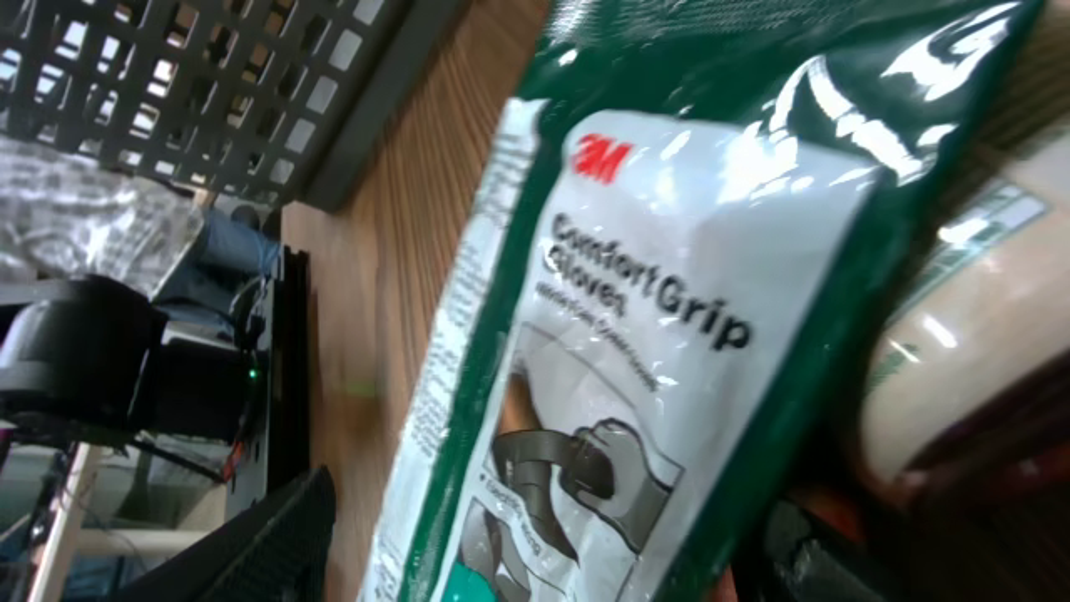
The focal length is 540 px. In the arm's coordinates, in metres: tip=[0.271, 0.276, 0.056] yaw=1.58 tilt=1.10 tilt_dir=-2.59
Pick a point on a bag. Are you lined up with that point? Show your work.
Bag: at (733, 132)
Where the gripper would land if lowered straight down: (578, 503)
Gap right in the picture: about 0.046 m
Gap up in the picture: about 0.054 m
Picture right, in the arm's axes = (cos(yaw), sin(yaw)) = (cos(1.58), sin(1.58)) = (-0.009, 1.000)
Picture up, in the arm's axes = (-sin(yaw), cos(yaw)) = (-1.000, -0.009)
Move = gap right * picture right + gap up * picture up = 0.046 * (-0.009, 1.000) + 0.054 * (-1.000, -0.009) = (-0.054, 0.046) m
New position = tip + move = (0.271, 0.276) + (-0.054, 0.046) = (0.217, 0.322) m
Distance to move = sqrt((-0.054)^2 + 0.046^2) = 0.071 m
Lined up (within 0.02 m)? 0.071 >= 0.02, so no
